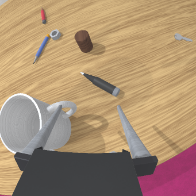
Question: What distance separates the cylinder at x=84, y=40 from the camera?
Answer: 10.1 in.

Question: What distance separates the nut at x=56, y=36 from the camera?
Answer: 12.4 in.

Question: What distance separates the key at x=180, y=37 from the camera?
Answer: 10.2 in.

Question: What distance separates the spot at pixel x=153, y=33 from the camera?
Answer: 11.0 in.

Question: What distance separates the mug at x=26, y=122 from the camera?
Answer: 9.8 in.

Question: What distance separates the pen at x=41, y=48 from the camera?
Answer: 12.5 in.

